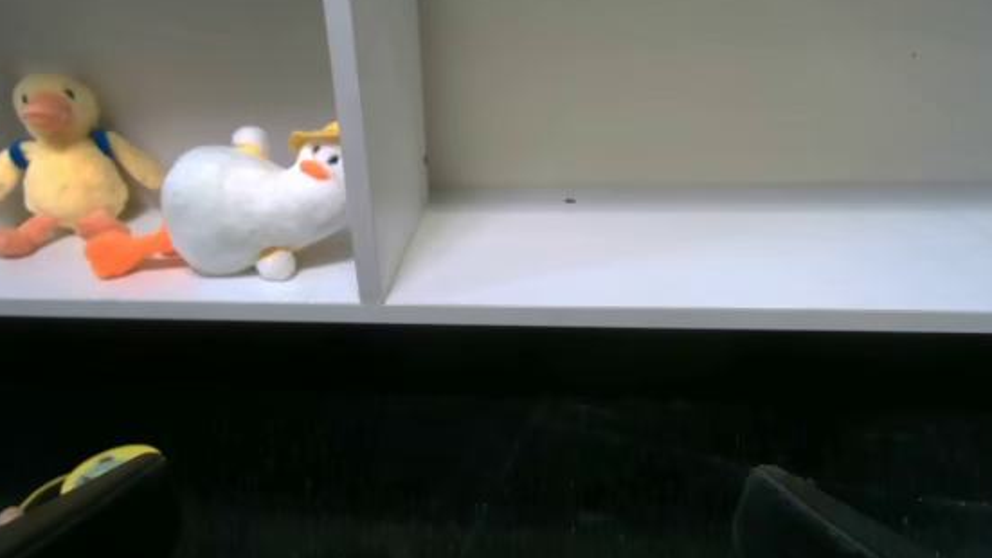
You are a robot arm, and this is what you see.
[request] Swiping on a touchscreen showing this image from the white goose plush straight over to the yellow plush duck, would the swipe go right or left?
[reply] left
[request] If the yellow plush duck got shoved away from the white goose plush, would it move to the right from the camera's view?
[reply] no
